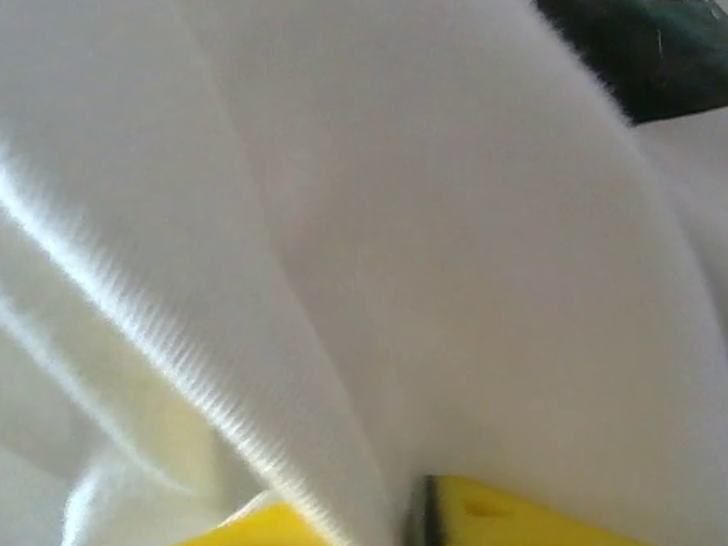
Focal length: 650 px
Q: How far away does the spot at pixel (705, 10) sit from the point where this was shot? (in mm) Return JSON.
A: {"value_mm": 173}
Q: Tell me the distance from the camera to the spot at pixel (366, 515). (in mm) Return JSON.
A: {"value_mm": 76}
Q: What's farther from the viewpoint: the spot at pixel (714, 117) or the spot at pixel (266, 532)? Return JSON.
A: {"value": "spot at pixel (714, 117)"}
